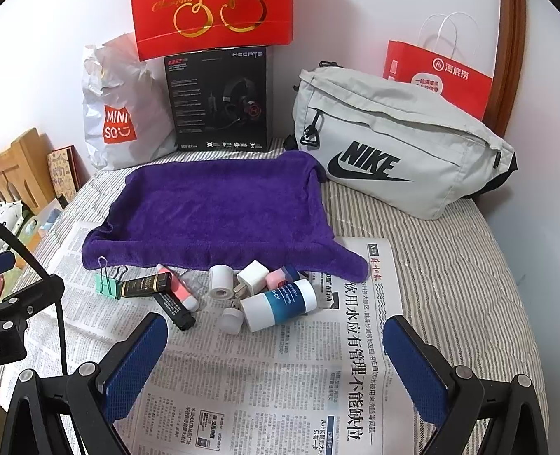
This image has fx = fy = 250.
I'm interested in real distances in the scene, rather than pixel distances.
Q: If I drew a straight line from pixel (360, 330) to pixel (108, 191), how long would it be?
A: 53.5 cm or so.
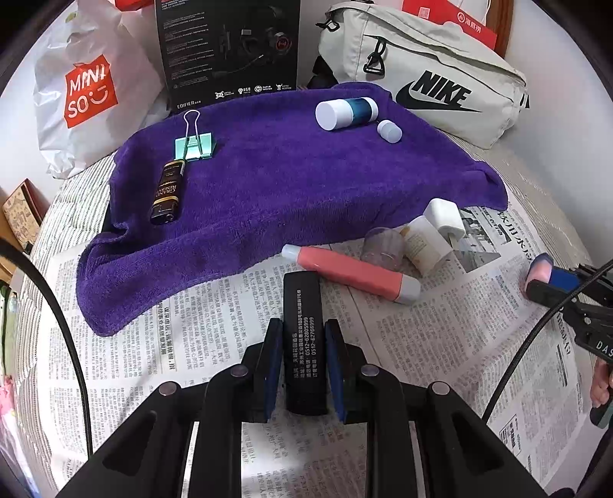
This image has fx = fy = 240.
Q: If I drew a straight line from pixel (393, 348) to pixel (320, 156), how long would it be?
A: 17.8 cm or so.
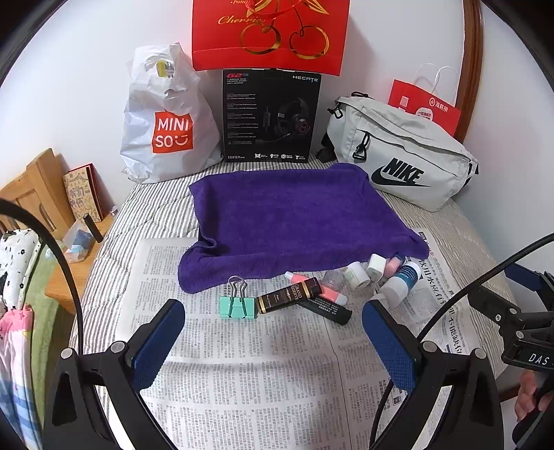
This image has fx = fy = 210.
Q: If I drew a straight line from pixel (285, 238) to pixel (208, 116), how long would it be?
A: 29.8 cm or so.
